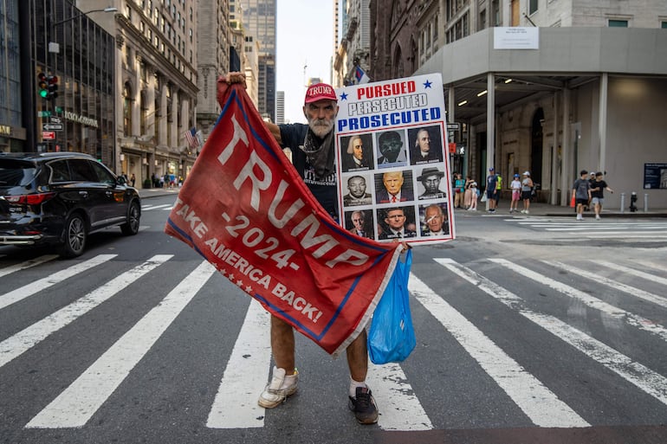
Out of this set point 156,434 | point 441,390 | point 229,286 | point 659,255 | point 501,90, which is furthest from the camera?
point 501,90

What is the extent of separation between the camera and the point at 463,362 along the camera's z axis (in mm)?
4219

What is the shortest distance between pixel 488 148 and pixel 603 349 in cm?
2019

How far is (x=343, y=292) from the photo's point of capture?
3.21m

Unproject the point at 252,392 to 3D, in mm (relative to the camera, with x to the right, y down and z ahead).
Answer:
(-569, 1200, 3551)

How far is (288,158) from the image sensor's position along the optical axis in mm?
3418

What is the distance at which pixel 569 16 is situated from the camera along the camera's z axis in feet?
77.3

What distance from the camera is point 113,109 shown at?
44.9 meters

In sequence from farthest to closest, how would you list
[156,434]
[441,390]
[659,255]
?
[659,255], [441,390], [156,434]

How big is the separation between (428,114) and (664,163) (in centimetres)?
2688

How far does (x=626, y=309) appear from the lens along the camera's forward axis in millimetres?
6129

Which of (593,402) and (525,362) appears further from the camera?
(525,362)

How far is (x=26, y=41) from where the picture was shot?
3067 centimetres

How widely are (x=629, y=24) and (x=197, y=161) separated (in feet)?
89.5

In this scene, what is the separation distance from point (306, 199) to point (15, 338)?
11.2 feet

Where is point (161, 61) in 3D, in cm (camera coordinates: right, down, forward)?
(-1986, -1861, 5834)

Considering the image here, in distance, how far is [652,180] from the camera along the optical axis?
24.9 m

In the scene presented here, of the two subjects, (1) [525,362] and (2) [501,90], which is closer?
(1) [525,362]

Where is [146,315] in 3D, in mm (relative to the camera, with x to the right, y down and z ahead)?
(-2063, 1034, 5582)

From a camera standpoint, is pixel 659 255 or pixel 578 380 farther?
pixel 659 255

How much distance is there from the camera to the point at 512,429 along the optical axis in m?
3.06

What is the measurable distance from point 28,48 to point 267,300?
34686 millimetres

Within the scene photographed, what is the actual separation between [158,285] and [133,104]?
4806cm
